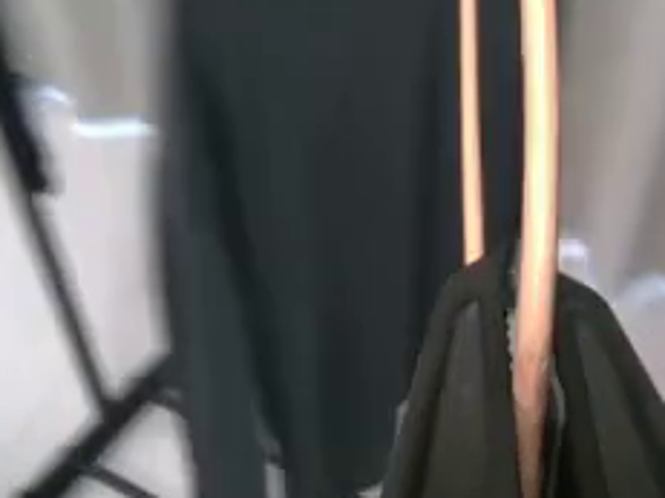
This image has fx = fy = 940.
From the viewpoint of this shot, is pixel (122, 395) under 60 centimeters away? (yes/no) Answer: No
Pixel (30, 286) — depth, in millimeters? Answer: Around 1529 millimeters
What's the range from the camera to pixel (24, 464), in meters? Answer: Around 1.315 meters
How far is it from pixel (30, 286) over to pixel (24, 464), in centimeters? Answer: Around 32.4 centimeters
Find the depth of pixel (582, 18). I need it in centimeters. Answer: Around 125.5 centimeters
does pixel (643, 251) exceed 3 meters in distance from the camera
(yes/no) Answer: No
